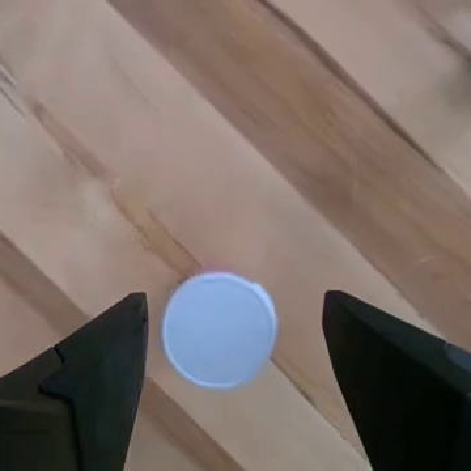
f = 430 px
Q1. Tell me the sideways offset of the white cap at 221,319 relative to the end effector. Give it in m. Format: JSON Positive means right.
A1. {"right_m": -0.006}

